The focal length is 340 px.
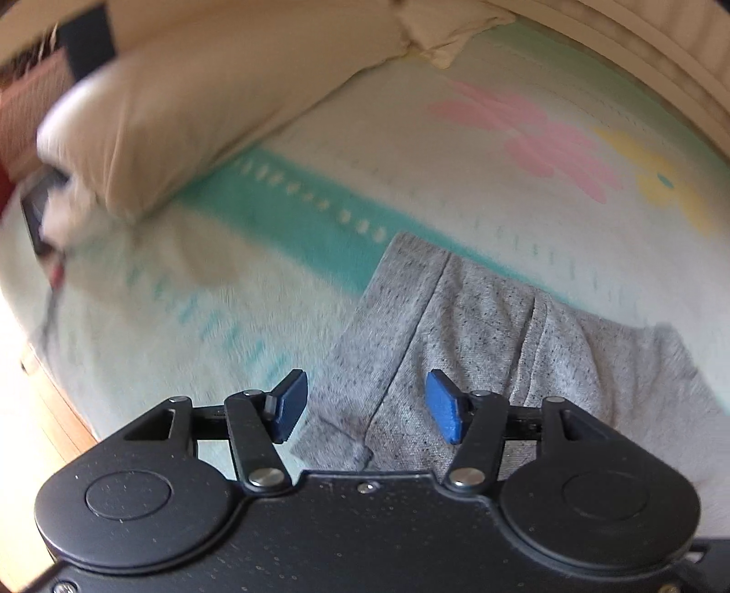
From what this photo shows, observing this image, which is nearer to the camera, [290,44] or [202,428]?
[202,428]

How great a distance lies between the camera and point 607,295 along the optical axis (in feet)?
0.844

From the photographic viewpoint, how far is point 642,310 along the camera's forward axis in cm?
25.3

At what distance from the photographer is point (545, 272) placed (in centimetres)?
26.2

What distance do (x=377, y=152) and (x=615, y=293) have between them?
0.270 meters

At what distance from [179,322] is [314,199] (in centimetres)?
15.0

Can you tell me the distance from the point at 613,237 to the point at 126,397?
1.557 feet

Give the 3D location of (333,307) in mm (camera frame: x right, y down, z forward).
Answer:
(-25, 5, 236)

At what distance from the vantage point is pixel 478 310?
22.9 centimetres

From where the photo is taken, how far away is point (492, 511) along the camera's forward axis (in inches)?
2.00

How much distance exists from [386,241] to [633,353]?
233mm

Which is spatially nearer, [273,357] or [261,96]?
[273,357]

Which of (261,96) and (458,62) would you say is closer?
(261,96)

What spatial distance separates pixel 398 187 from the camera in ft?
0.973

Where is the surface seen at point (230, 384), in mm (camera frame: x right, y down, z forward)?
(-92, 55, 207)

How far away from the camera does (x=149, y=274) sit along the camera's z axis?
0.237m

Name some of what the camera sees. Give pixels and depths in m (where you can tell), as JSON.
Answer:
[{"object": "blanket", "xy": [502, 151], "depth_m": 0.353}, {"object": "cream pillow", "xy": [183, 114]}, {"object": "grey pants", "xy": [479, 329], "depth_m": 0.222}]

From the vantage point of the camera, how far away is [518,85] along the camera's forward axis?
1.532 ft
